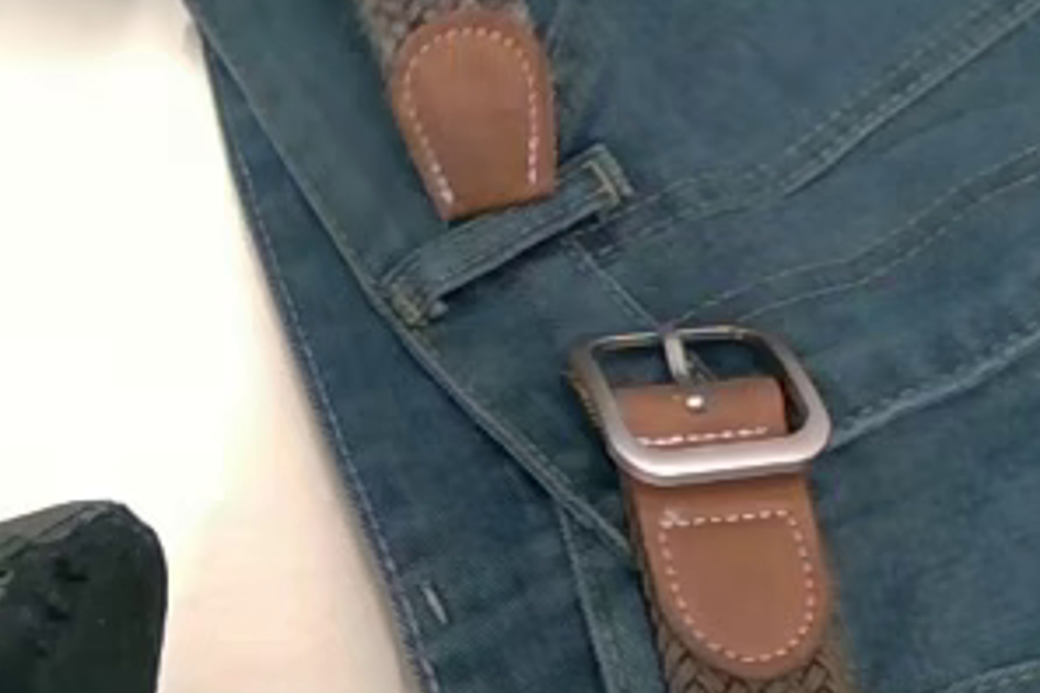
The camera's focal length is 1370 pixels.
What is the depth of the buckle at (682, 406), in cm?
24.5
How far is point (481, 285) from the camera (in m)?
0.281
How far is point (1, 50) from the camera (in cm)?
33.6
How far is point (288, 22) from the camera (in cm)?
30.9
